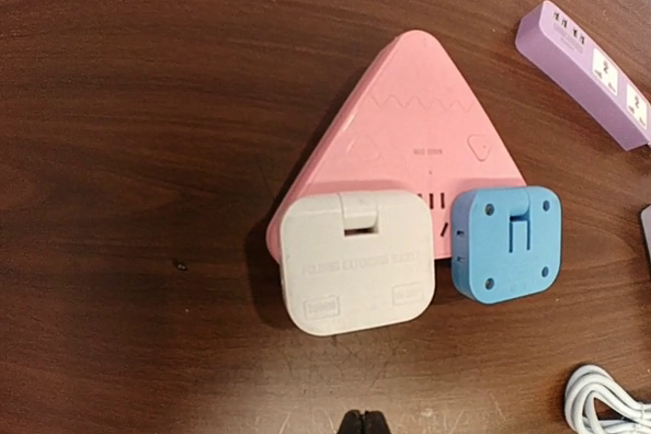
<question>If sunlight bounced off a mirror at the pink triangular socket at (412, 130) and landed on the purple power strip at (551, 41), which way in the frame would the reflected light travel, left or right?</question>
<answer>right</answer>
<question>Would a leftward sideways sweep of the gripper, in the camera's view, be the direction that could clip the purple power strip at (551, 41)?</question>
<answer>no</answer>
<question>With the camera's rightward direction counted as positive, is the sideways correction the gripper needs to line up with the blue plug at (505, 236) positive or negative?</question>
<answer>positive</answer>
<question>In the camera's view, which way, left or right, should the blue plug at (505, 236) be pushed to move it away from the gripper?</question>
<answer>right</answer>
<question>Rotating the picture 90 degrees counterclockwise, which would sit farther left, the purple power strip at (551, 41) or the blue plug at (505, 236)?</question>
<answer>the purple power strip</answer>
